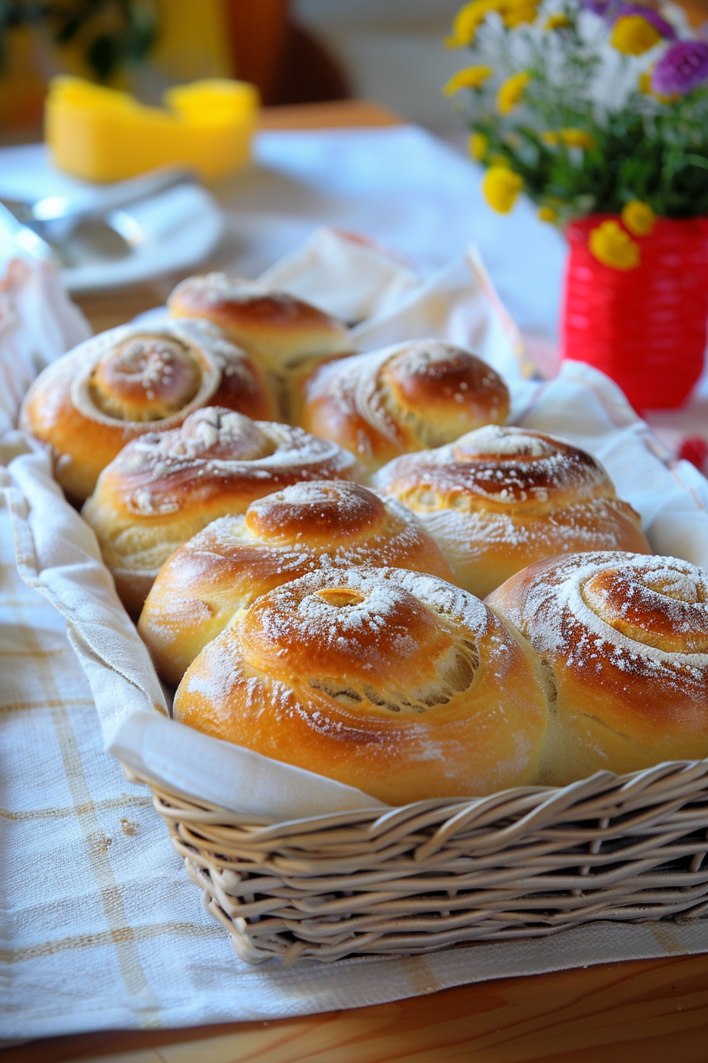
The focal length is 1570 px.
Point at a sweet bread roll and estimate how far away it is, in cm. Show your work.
Position in the image: (374, 686)
Edge pixels: (197, 660), (544, 711)
Size in the image = sqrt((544 - 197)**2 + (711 - 660)**2) = 351 px
True size ~ 9.8 cm
Distance = focal length * true size / size in the image = 1570 * 9.8 / 351 = 43.8 cm
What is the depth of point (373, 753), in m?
0.425
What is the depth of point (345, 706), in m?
0.432
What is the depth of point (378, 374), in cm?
64.7
